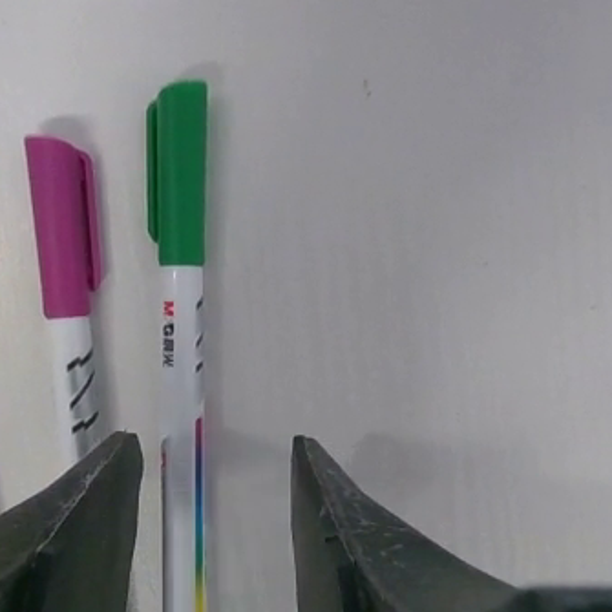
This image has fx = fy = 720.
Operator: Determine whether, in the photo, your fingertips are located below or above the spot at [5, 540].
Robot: In the photo, the fingertips are above the spot at [5, 540].
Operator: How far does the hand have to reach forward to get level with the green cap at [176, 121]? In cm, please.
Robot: The green cap at [176, 121]: 6.3 centimetres.
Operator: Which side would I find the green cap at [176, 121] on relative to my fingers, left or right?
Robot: Confirmed: left.
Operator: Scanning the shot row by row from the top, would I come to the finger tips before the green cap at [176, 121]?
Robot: No.
